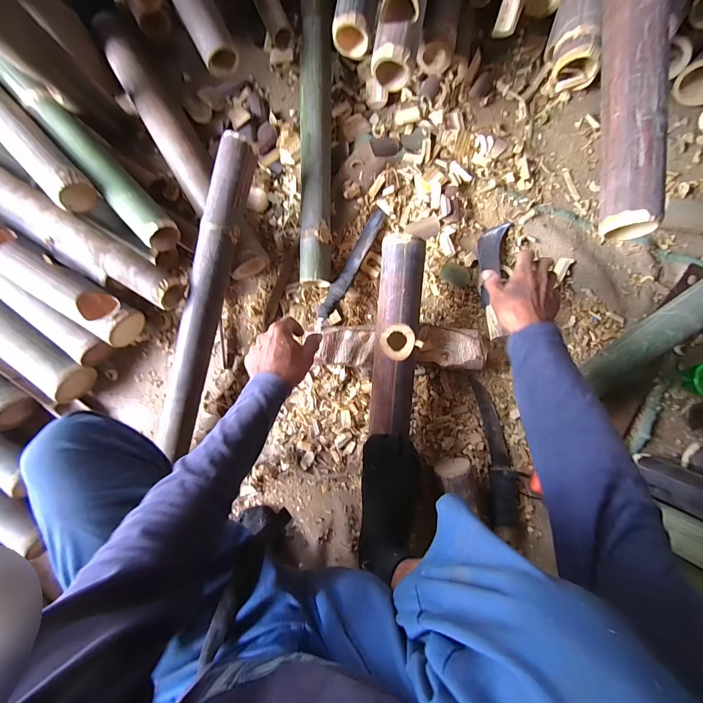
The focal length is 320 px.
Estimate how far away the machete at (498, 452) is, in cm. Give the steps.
Edge pixels: (476, 379), (499, 530)
True size ≈ 28.9 cm
Size in the image = √((499 - 476)² + (530 - 379)²) = 153 px
Distance from the camera = focal length × true size / size in the image = 320 × 28.9 / 153 = 60.4 cm
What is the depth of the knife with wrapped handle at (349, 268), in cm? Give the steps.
Edge pixels: (383, 210), (315, 329)
True size ≈ 25.8 cm
Size in the image = √((383 - 315)² + (329 - 210)²) = 137 px
Distance from the camera = focal length × true size / size in the image = 320 × 25.8 / 137 = 60.3 cm
